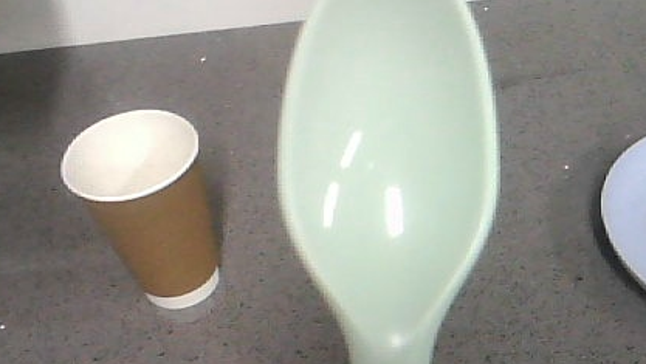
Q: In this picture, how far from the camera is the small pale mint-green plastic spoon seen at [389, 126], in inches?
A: 5.7 in
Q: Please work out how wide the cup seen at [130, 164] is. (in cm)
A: 7.4 cm
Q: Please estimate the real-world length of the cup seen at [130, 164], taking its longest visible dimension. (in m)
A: 0.141 m
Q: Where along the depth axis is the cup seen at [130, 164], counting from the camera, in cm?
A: 55.2 cm
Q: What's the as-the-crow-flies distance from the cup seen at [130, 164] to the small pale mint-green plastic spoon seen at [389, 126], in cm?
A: 44.9 cm
